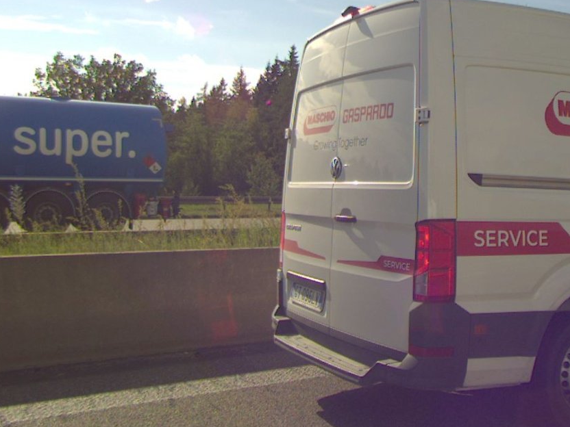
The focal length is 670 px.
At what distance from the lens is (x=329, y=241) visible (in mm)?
3270

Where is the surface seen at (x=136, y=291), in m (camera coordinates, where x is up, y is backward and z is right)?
(-0.66, -6.16, -1.30)

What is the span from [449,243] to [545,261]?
2.33 feet

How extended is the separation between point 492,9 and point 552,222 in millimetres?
1262

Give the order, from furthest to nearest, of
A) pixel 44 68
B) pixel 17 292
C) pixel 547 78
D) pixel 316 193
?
pixel 44 68 → pixel 17 292 → pixel 547 78 → pixel 316 193

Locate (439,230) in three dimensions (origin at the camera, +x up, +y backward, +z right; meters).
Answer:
(-0.09, -3.53, 0.82)

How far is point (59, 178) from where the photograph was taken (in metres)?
16.8

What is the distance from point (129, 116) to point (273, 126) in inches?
580

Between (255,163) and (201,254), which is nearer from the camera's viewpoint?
(255,163)

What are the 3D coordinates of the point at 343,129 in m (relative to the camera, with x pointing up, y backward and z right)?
(0.40, -3.35, 0.30)

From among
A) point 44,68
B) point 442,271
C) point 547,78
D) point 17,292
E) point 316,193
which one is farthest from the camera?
point 44,68

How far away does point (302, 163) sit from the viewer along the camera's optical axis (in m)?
3.24

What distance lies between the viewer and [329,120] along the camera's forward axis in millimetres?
3337

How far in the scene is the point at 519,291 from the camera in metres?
3.77

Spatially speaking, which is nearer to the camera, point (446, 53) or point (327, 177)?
point (327, 177)

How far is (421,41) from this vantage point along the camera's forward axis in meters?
3.54

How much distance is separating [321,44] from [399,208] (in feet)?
2.94

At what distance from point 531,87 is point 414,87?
2.96 feet

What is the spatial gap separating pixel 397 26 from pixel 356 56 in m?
0.31

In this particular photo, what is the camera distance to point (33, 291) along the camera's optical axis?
19.0ft

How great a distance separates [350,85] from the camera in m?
3.37

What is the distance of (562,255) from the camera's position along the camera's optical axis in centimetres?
392
